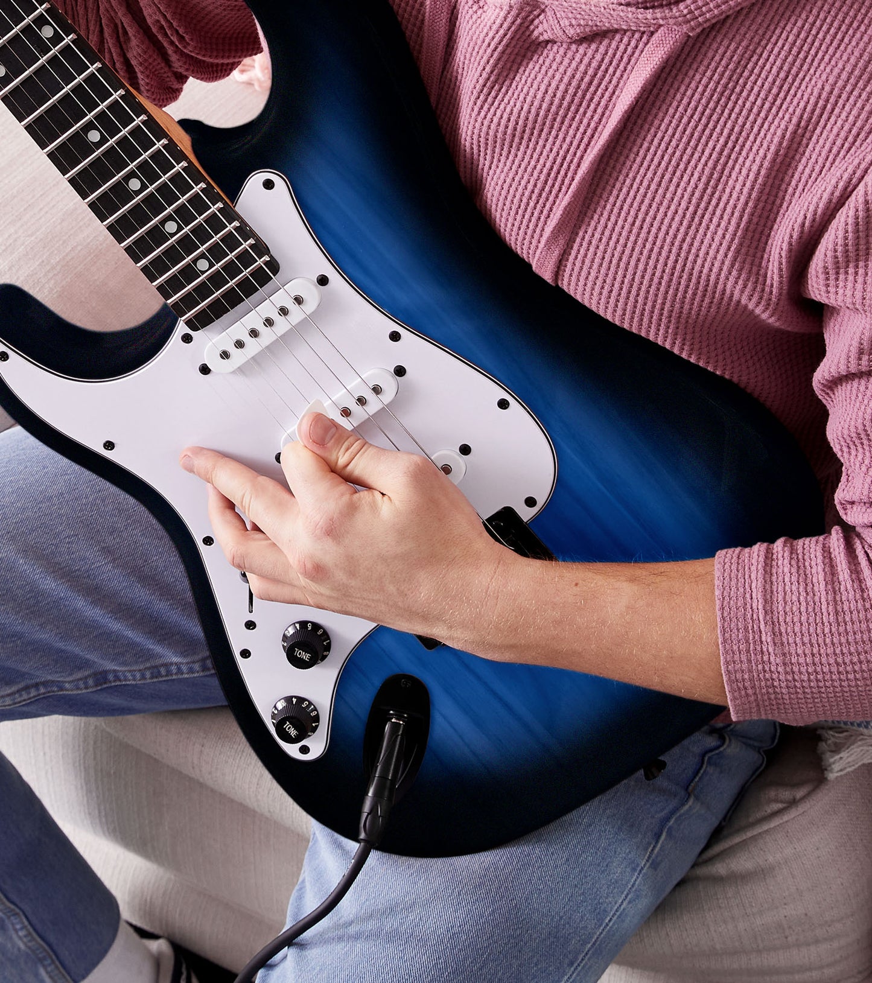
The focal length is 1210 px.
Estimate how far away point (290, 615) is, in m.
0.642
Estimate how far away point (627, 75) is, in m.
0.560
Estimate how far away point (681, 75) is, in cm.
55.6
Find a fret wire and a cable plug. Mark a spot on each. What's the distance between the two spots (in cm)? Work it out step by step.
Fret wire: pixel (210, 271), depth ≈ 60.2 cm
Cable plug: pixel (384, 781), depth ≈ 61.8 cm
Difference across the image ≈ 27.1 cm
Depth difference = 61.8 - 60.2 = 1.6 cm
Distance = sqrt(difference across the image^2 + depth difference^2) = sqrt(27.1^2 + 1.6^2) = 27.1 cm
